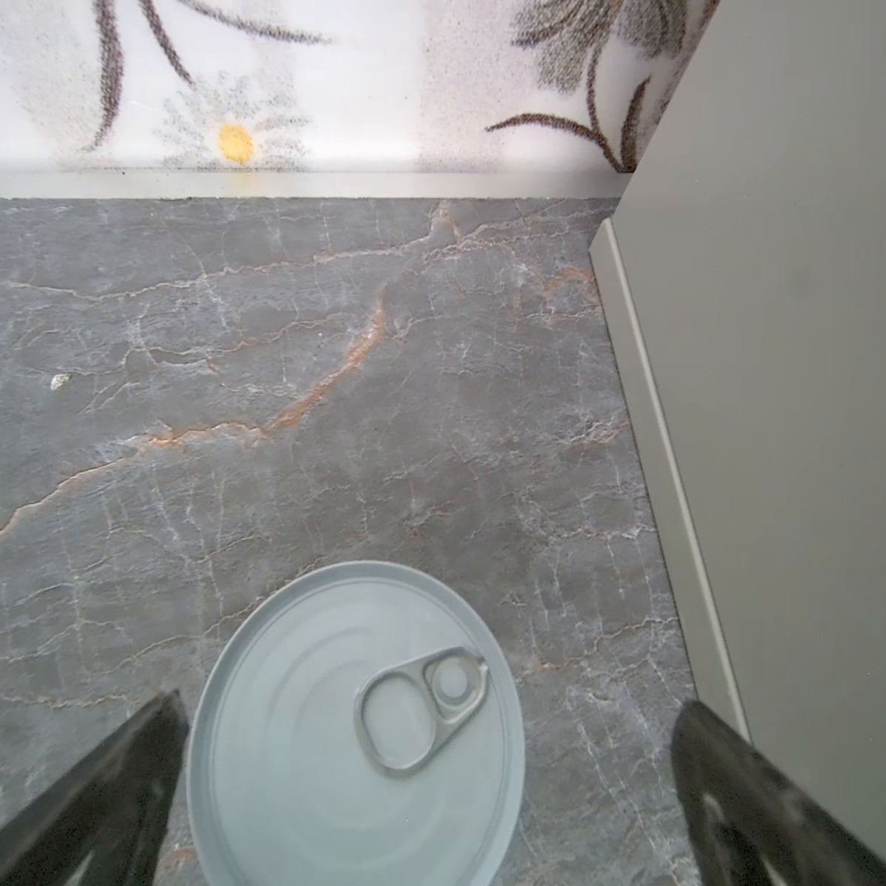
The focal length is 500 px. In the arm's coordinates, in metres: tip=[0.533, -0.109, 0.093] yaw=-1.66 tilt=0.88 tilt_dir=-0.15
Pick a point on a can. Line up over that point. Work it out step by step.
Can: at (283, 759)
Where the gripper would land: (412, 713)
Offset right in the picture ≈ -0.029 m
Offset up in the picture ≈ -0.009 m
Picture right, in the arm's axes = (cos(yaw), sin(yaw)) = (cos(-1.66), sin(-1.66)) = (-0.089, -0.996)
Picture up, in the arm's axes = (-sin(yaw), cos(yaw)) = (0.996, -0.089)
Move = offset right × picture right + offset up × picture up = -0.029 × (-0.089, -0.996) + (-0.009) × (0.996, -0.089) = (-0.006, 0.030) m
New position = tip + move = (0.533, -0.109) + (-0.006, 0.030) = (0.527, -0.079) m
Distance to move = √((-0.006)² + 0.030²) = 0.031 m
Lined up already (within 0.02 m)? 0.031 ≥ 0.02, so no
